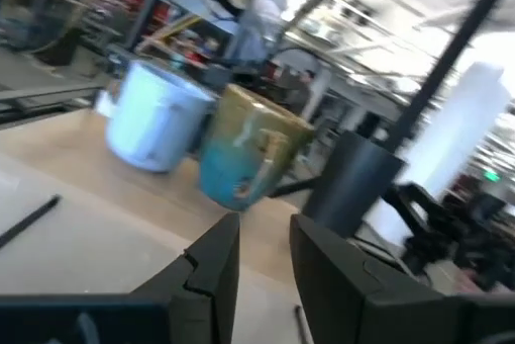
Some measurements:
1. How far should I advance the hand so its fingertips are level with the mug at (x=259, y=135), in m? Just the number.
0.209
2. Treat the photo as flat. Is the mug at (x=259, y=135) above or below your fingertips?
Above
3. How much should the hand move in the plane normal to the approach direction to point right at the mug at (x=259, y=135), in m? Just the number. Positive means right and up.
0.011, -0.020
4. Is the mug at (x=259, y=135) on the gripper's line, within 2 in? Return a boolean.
True
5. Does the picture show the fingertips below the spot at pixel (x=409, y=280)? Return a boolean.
False
